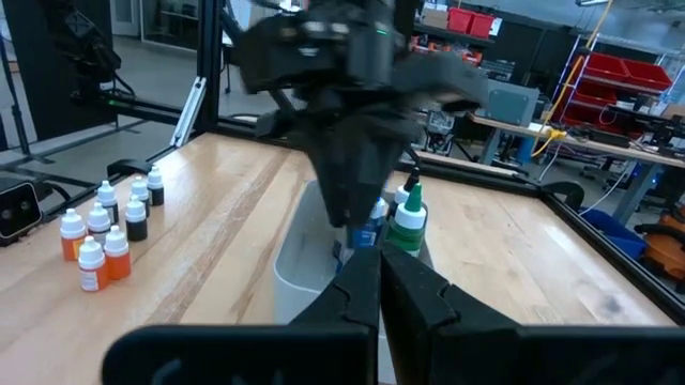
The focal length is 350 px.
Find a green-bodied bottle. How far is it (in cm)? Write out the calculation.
Pixel: (408, 222)
Opposite edges: (396, 212), (425, 222)
Apparent size = √((425 − 396)² + (222 − 212)²) = 31 px
Physical size ≈ 2.8 cm
Depth = focal length × physical size ÷ apparent size = 350 × 2.8 ÷ 31 = 31.6 cm
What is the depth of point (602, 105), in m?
3.427
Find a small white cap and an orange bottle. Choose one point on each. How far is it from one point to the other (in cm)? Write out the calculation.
Small white cap: pixel (91, 256), depth ≈ 28.0 cm
Orange bottle: pixel (72, 229), depth ≈ 30.7 cm
Difference across the image ≈ 4.2 cm
Depth difference = 30.7 − 28.0 = 2.7 cm
Total distance = √(difference across the image² + depth difference²) = √(4.2² + 2.7²) = 5.0 cm
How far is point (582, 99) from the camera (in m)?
3.498
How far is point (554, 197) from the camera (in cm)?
70.9
